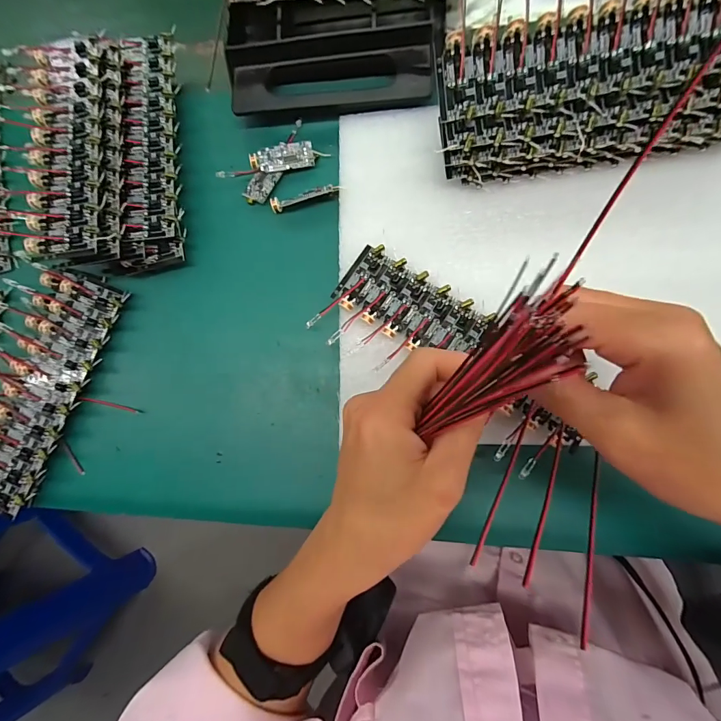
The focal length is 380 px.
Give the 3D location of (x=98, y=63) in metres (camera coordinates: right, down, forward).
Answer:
(-0.181, -0.204, 0.250)

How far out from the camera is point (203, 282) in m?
0.260

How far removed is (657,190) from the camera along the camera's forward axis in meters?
0.231

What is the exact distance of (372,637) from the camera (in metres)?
0.247

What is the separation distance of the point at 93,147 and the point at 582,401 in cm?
31.4

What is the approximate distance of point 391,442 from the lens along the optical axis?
15.2 centimetres

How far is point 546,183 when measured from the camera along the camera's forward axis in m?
0.237

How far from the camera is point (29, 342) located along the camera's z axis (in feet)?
0.832

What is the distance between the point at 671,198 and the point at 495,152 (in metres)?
0.110

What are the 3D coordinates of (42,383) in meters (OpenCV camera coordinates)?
(-0.217, 0.015, 0.249)

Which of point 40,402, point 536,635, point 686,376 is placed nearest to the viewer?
point 686,376

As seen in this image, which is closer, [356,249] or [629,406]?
[629,406]

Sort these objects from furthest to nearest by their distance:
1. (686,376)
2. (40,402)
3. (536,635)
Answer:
(40,402) → (536,635) → (686,376)

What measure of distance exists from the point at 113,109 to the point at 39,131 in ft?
0.159

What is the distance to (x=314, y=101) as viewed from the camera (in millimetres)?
262

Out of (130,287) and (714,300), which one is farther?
(130,287)

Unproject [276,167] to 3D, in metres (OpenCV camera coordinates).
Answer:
(-0.060, -0.134, 0.260)

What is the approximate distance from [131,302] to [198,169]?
10.4cm

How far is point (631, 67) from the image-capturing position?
0.203 meters

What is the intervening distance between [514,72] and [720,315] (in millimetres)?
180

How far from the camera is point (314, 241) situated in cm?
25.7

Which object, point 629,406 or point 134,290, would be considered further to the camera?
point 134,290

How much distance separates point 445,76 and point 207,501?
0.941 ft
